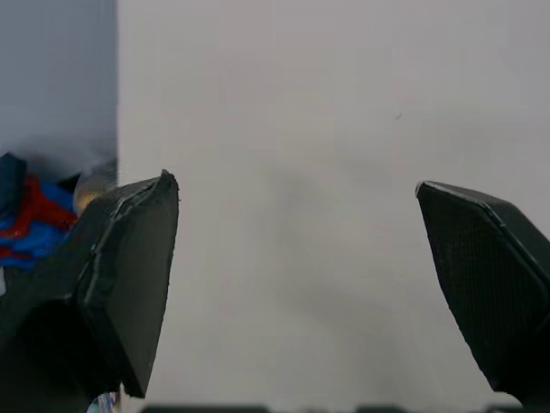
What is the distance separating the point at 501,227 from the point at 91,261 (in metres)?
0.07

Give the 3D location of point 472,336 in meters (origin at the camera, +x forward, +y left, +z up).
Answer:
(0.074, -0.042, -0.028)

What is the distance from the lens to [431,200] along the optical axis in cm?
9.3

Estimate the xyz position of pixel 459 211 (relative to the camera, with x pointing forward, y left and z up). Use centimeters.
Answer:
(7.9, -4.1, -0.1)

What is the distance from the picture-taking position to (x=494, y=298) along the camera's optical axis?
0.07 m

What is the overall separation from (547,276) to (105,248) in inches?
2.87

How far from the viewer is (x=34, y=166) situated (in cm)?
88.9

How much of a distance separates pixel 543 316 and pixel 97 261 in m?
0.07

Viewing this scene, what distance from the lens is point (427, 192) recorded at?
0.10m

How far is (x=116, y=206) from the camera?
6.8 centimetres

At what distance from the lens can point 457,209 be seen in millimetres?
79

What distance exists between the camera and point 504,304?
6.4 cm

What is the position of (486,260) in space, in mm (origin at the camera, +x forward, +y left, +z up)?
(69, -42, -11)

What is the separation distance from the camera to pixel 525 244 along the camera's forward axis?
0.06 metres

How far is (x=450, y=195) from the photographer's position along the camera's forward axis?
8.3 centimetres

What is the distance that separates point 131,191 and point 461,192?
0.07 meters
